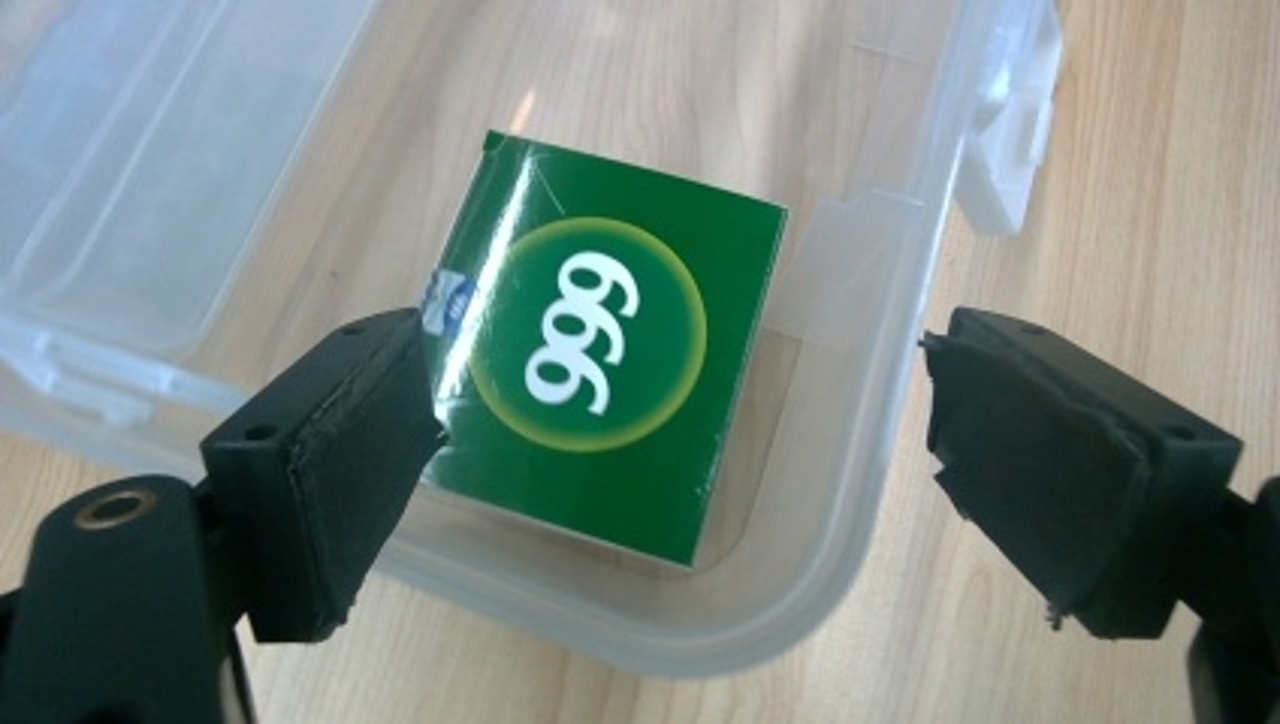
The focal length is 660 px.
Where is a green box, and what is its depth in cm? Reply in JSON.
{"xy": [593, 303], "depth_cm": 14.9}
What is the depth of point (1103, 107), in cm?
24.5
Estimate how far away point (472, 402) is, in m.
0.145
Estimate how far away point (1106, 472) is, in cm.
7.1
